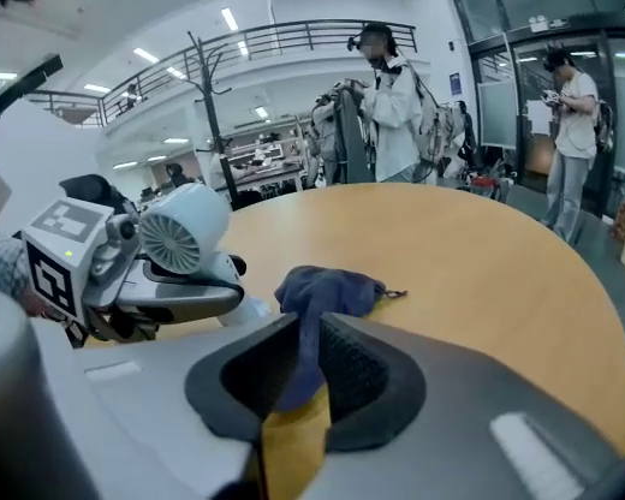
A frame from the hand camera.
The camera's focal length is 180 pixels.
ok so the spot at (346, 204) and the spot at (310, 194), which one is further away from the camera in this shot the spot at (310, 194)
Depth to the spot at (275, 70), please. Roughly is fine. 225 centimetres
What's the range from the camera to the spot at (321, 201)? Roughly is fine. 61 centimetres
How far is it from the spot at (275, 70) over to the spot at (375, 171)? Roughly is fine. 325 centimetres
